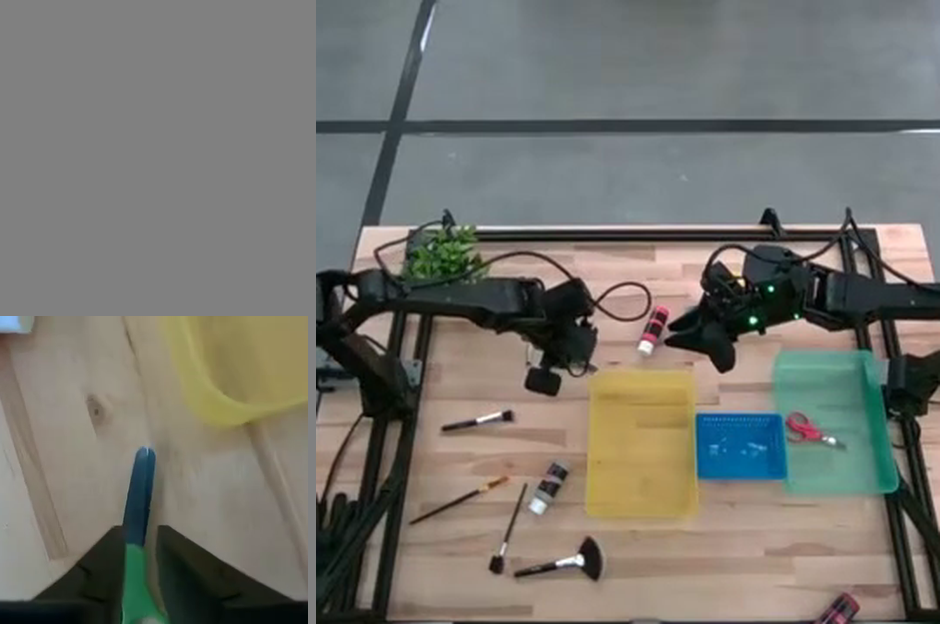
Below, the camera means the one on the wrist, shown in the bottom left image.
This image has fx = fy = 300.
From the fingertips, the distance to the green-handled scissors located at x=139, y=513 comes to 0.038 m.
